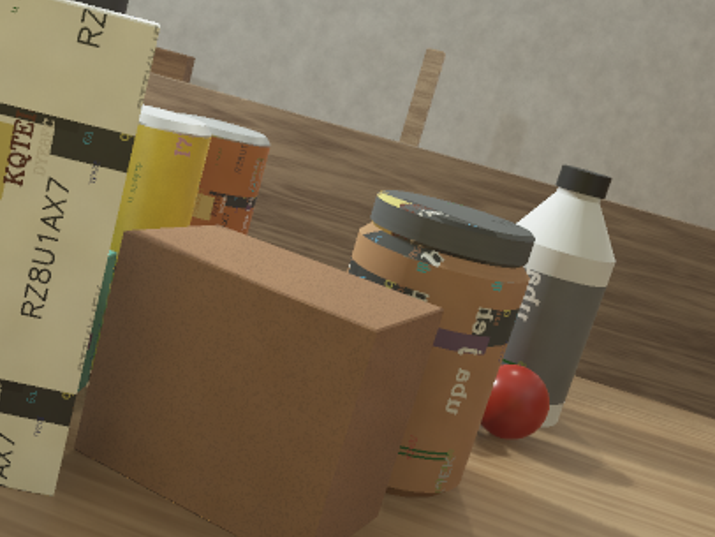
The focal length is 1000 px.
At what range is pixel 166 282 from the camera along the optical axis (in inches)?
14.90

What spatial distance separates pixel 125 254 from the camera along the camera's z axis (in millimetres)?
385

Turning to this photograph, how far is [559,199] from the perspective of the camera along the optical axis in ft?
2.027

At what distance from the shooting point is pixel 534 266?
0.607m

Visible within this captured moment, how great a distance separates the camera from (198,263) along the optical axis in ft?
1.221

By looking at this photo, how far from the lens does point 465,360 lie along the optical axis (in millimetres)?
443

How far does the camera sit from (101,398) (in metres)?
0.395

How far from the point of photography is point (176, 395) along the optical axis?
1.247 feet

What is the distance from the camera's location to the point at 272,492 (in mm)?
366
